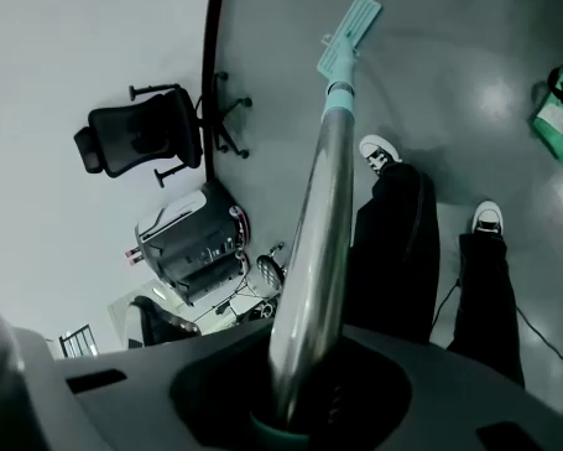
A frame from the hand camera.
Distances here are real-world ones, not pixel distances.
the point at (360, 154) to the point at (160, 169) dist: 72.1in
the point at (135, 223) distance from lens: 69.5in
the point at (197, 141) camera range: 42.2in
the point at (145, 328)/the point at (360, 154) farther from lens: the point at (360, 154)
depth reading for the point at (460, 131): 15.6in
